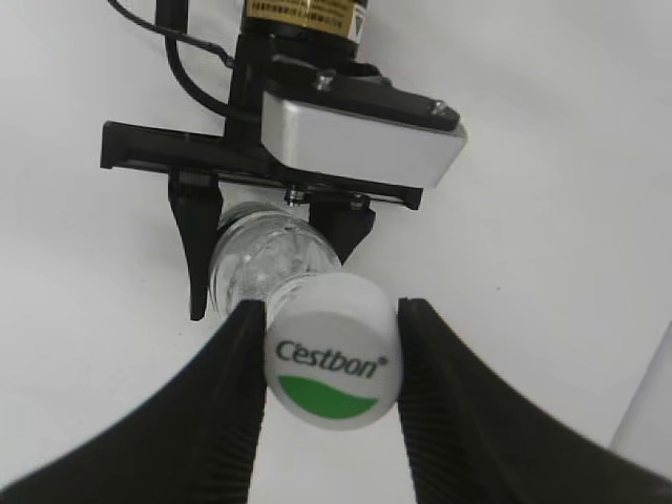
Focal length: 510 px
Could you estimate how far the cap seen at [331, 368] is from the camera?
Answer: The camera is 0.111 metres from the cap seen at [331, 368].
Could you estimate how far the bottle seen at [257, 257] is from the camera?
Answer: The camera is 0.212 metres from the bottle seen at [257, 257].
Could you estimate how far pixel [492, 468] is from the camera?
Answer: The camera is 0.061 metres from pixel [492, 468].
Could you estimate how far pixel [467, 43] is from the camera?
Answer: The camera is 0.354 metres from pixel [467, 43].
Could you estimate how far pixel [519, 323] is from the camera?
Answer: The camera is 0.393 metres from pixel [519, 323].
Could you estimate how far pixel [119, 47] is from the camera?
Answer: The camera is 0.289 metres from pixel [119, 47].
